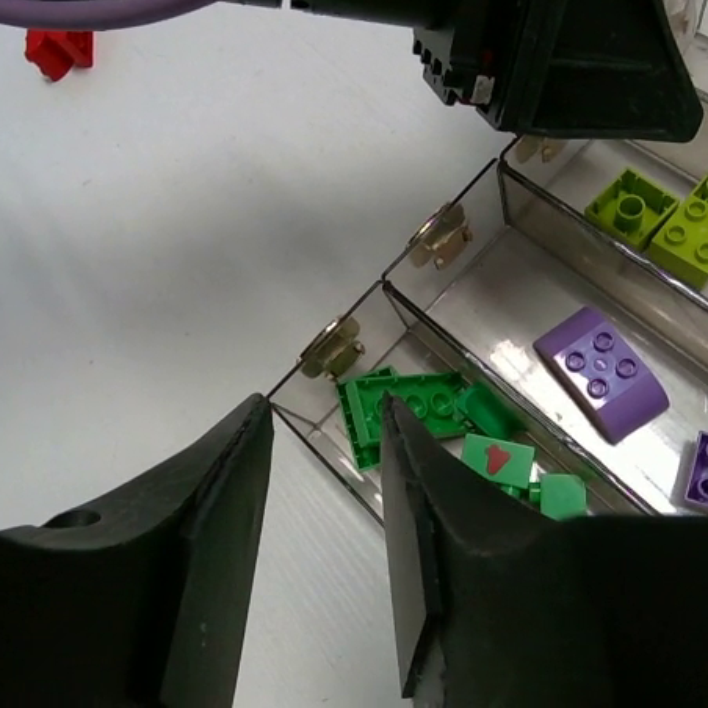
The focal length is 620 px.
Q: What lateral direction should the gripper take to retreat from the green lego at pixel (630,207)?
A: Left.
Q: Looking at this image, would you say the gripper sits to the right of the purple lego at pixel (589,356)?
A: No.
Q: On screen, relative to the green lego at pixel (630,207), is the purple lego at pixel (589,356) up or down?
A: Down.
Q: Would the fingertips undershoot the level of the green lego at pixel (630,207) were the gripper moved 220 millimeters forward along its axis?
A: No.
